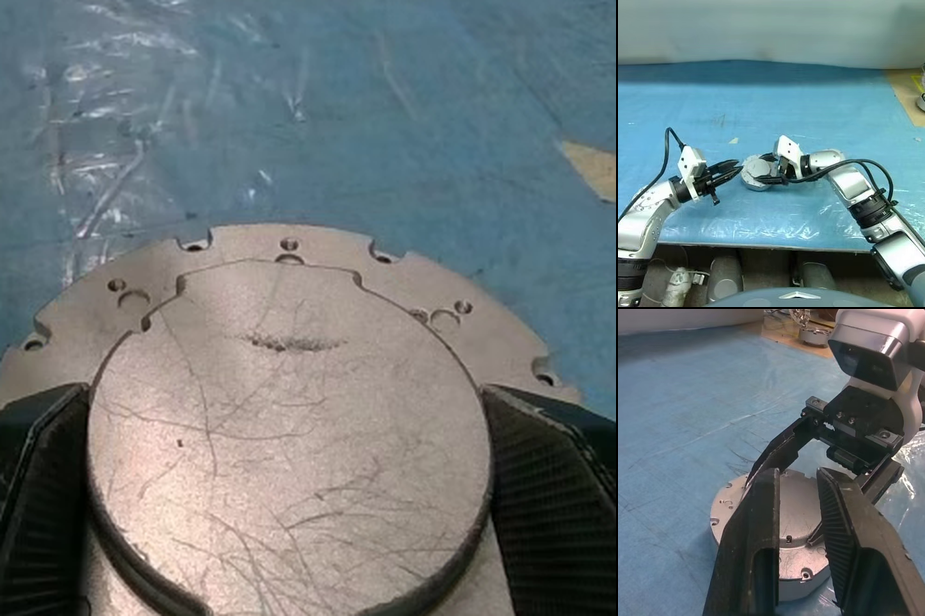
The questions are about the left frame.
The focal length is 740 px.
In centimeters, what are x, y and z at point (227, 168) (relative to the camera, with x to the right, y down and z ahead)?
(-2.1, -3.6, 19.2)

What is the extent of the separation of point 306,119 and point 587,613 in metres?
0.15

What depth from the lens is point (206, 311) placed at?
10.6 centimetres

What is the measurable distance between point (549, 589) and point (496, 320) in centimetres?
4.6

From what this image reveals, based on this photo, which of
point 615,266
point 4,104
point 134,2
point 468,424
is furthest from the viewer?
point 134,2

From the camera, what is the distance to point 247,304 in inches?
4.22

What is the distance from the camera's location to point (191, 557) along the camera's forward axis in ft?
0.26

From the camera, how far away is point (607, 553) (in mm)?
73

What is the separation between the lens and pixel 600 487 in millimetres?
77

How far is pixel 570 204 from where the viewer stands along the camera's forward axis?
0.19 metres

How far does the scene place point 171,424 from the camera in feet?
0.30

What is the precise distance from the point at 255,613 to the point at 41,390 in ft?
0.15

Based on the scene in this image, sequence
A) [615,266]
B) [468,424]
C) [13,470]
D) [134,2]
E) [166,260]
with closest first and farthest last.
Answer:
[13,470], [468,424], [166,260], [615,266], [134,2]

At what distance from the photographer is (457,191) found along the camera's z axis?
0.611ft

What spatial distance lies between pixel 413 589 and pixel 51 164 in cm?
15.2

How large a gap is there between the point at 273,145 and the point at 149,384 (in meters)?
0.12

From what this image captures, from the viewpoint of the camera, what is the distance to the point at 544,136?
0.664 ft

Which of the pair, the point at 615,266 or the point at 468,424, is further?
the point at 615,266

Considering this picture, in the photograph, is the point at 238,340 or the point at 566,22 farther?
the point at 566,22

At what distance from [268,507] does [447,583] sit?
2.2 centimetres

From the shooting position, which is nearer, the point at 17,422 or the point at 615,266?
the point at 17,422

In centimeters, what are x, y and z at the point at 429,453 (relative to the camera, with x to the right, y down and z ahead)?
(1.5, 1.8, 9.4)

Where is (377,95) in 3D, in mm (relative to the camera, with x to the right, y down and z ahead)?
(19, -59, 212)
